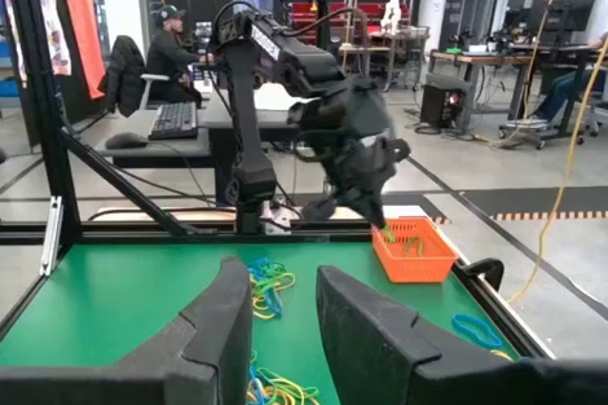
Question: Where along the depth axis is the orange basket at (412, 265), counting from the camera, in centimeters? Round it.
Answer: 69 cm

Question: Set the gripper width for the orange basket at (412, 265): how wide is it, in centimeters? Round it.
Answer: 13 cm

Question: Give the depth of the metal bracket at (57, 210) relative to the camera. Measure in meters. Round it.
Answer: 0.78 m

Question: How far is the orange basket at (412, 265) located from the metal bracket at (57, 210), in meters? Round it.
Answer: 0.64 m

